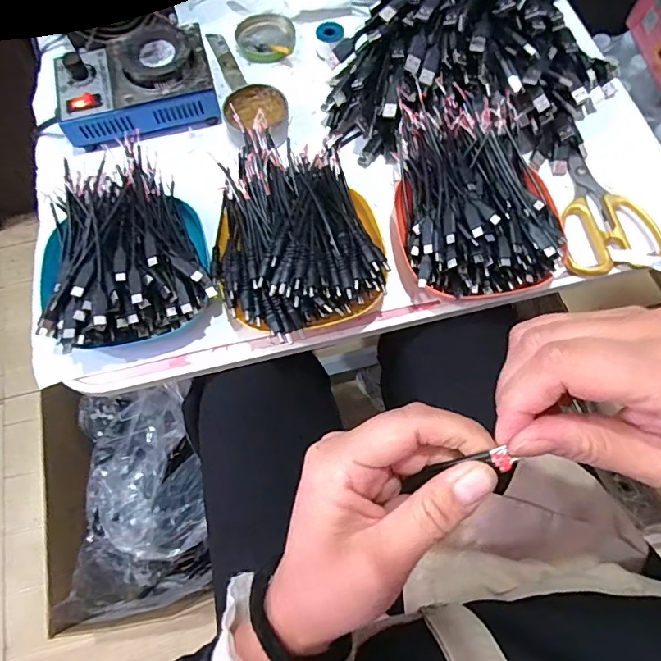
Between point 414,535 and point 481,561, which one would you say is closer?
point 414,535

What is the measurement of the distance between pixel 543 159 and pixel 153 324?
0.392m

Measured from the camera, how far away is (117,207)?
1.301 feet

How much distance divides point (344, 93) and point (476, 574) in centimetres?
44.0

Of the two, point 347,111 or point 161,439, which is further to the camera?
point 161,439

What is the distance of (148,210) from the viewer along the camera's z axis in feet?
1.330

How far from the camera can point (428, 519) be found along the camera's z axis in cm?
19.4

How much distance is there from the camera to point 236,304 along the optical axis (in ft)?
1.236

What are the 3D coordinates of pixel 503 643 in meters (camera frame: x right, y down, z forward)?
(0.084, 0.151, 0.233)

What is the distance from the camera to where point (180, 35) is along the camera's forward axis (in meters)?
0.463

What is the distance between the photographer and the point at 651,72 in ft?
2.899

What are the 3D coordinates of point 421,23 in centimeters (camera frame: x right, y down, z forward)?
(8.1, -27.3, 42.7)

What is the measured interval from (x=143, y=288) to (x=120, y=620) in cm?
47.3

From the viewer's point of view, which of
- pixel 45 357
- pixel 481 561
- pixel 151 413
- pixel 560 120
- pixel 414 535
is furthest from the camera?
pixel 151 413

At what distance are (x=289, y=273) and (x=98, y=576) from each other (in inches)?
22.53

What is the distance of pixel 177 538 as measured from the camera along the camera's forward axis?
0.554 metres

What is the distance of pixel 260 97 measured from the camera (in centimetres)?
49.1

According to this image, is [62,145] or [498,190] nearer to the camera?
[498,190]

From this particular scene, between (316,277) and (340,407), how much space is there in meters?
0.586

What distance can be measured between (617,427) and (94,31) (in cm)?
62.4

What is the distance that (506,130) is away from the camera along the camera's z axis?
1.397 feet

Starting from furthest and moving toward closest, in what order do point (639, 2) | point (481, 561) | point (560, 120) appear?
point (639, 2) > point (560, 120) > point (481, 561)

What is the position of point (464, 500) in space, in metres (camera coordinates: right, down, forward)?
(0.055, 0.070, 0.196)
